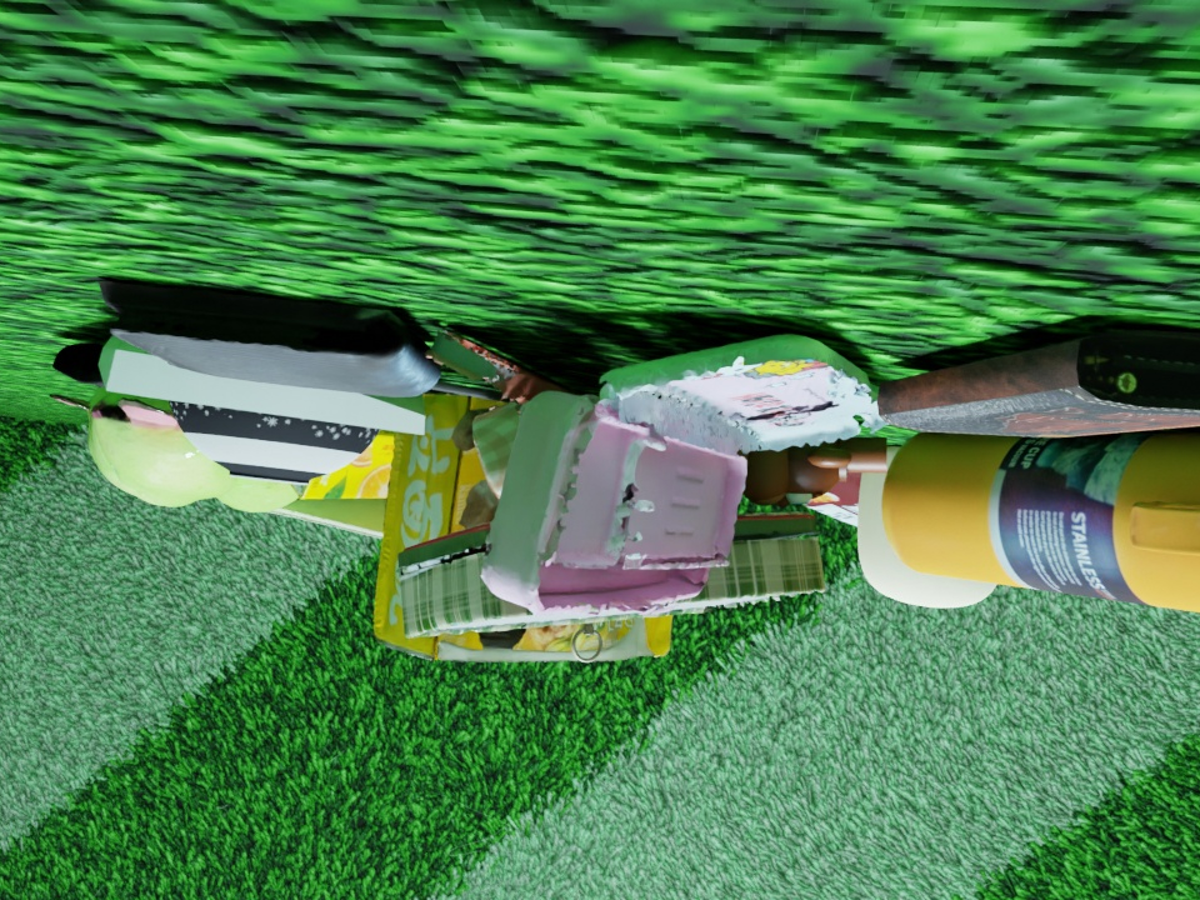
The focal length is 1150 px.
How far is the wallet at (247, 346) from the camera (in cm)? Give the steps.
Endpoints: (112, 328), (439, 367)
Physical size ≈ 12.8 cm
Size in the image = √((439 - 112)² + (367 - 328)²) = 329 px
Distance from the camera = focal length × physical size / size in the image = 1150 × 12.8 / 329 = 44.7 cm
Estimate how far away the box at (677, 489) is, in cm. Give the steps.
Endpoints: (500, 507), (883, 424)
Physical size ≈ 15.2 cm
Size in the image = √((883 - 500)² + (507 - 424)²) = 392 px
Distance from the camera = focal length × physical size / size in the image = 1150 × 15.2 / 392 = 44.6 cm
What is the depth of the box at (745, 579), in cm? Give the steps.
Endpoints: (399, 587), (821, 557)
Physical size ≈ 22.0 cm
Size in the image = √((821 - 399)² + (587 - 557)²) = 423 px
Distance from the camera = focal length × physical size / size in the image = 1150 × 22.0 / 423 = 59.8 cm
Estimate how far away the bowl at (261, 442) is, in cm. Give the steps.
Endpoints: (171, 406), (377, 434)
Physical size ≈ 11.4 cm
Size in the image = √((377 - 171)² + (434 - 406)²) = 208 px
Distance from the camera = focal length × physical size / size in the image = 1150 × 11.4 / 208 = 63.0 cm
